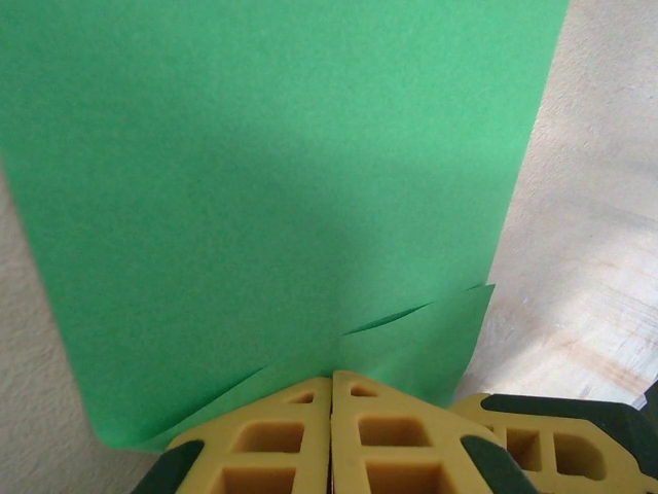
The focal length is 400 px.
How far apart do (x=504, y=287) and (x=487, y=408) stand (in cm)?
3.8

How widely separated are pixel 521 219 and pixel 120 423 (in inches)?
4.38

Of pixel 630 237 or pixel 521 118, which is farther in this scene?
pixel 630 237

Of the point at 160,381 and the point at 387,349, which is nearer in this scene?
the point at 160,381

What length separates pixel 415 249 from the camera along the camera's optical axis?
0.299 ft

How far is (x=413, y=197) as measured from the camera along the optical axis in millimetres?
84

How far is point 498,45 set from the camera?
8.1 cm

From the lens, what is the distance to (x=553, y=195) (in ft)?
0.404

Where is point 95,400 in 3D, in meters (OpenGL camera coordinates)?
(-0.034, -0.023, -0.059)

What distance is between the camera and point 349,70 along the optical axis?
6.2cm

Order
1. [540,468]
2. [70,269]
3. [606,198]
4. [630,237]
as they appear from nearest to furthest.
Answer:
[70,269] < [540,468] < [606,198] < [630,237]

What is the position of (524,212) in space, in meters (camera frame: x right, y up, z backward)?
(0.059, 0.009, -0.117)

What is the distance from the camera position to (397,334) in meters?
0.100

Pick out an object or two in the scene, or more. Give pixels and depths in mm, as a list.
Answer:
- green paper (267, 206): 64 mm

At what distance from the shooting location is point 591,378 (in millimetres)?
272

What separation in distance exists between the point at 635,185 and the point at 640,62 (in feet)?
0.207

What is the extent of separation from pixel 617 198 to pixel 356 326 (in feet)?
0.445

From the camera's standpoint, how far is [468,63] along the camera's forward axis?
7.8 centimetres
